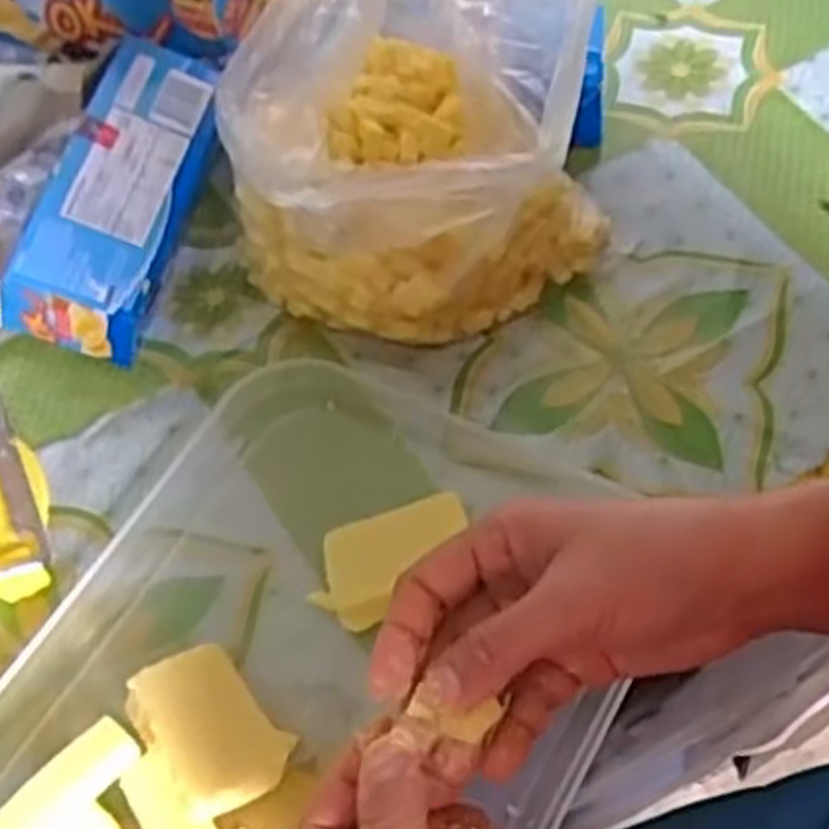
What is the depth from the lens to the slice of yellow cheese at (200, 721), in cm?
47.1
